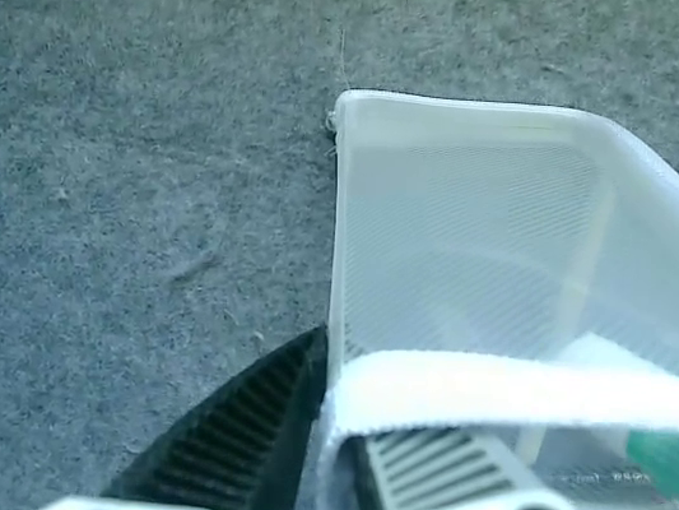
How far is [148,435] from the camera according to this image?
29.2 centimetres

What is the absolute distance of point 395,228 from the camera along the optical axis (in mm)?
248

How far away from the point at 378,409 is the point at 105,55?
0.833 ft

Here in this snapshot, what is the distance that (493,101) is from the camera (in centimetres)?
27.2

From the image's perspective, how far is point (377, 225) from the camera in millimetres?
249

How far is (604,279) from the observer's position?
24.3cm

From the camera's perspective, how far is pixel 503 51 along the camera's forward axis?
27.3 cm

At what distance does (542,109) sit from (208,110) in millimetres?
159

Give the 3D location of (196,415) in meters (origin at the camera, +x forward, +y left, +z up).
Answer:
(0.104, 0.026, -0.029)

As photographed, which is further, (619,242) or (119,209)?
(119,209)

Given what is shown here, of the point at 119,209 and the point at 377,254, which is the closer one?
the point at 377,254

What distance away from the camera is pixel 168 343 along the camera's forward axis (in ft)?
0.95

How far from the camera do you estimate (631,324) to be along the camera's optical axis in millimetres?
236

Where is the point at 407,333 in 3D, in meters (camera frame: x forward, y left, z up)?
(0.234, -0.028, -0.032)

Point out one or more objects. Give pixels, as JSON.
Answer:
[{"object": "mesh pouch", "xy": [474, 222]}]

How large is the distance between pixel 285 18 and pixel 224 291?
136 mm

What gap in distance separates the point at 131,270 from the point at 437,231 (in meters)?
0.15

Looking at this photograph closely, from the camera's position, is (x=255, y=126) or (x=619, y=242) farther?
(x=255, y=126)
